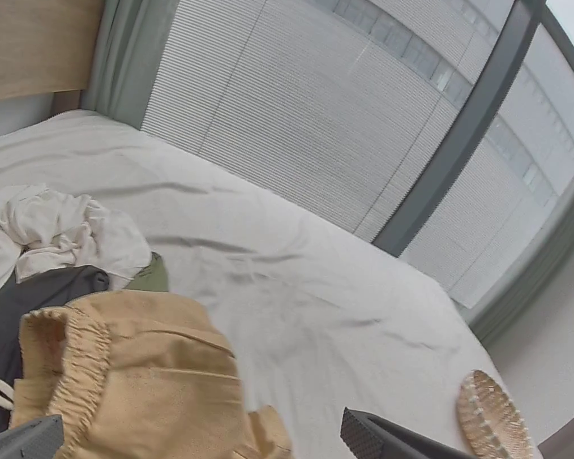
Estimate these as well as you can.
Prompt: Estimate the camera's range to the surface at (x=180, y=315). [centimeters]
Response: 23.1 cm

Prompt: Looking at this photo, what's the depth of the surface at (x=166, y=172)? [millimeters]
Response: 823 mm

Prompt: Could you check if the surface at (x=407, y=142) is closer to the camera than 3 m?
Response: yep

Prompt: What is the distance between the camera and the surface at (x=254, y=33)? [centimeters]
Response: 115.0 cm

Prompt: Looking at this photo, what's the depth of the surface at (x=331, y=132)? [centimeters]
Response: 139.8 cm

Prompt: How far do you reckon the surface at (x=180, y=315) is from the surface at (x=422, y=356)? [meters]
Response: 0.741 m

